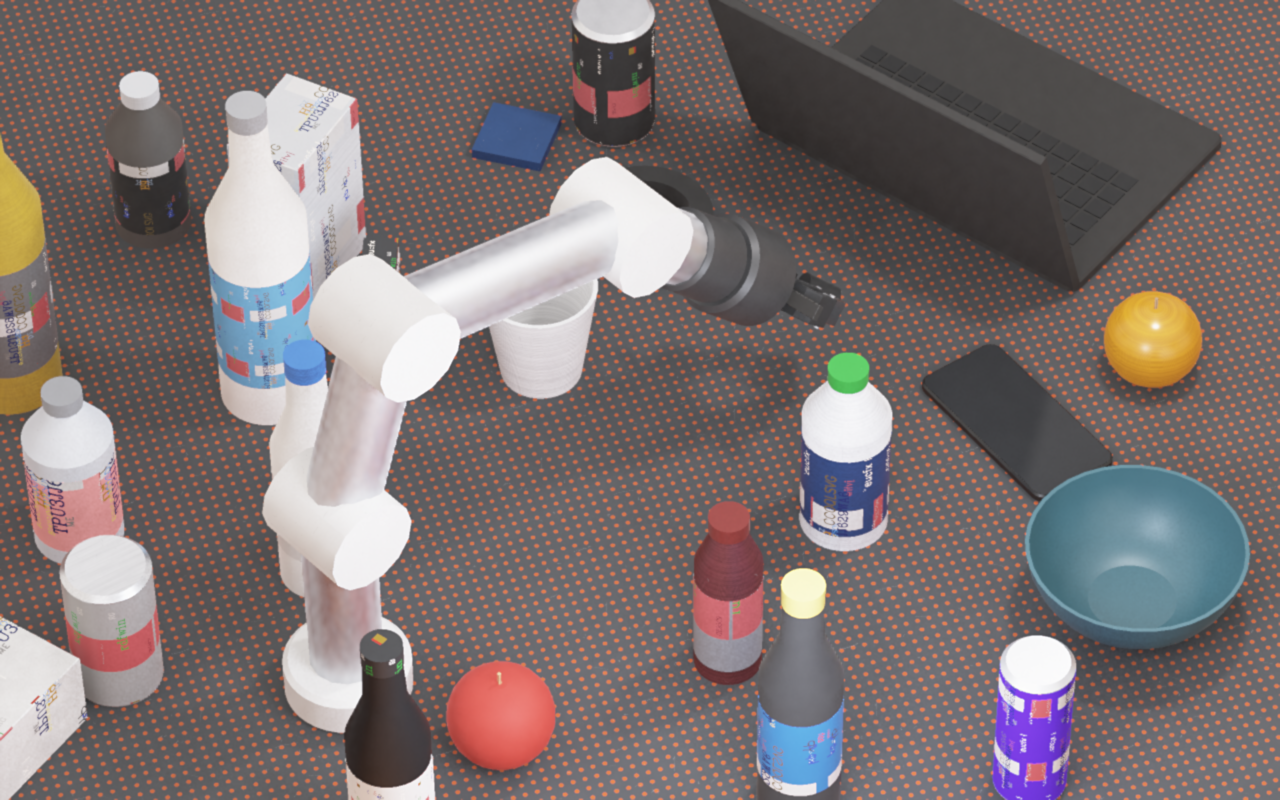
1. How far away from the viewer does the tile at [516, 136] sit?
(A) 4.2 meters (B) 2.1 meters
A
2. Please report the distance between the lens and the can at [112, 619].
(A) 3.7 meters (B) 1.8 meters
A
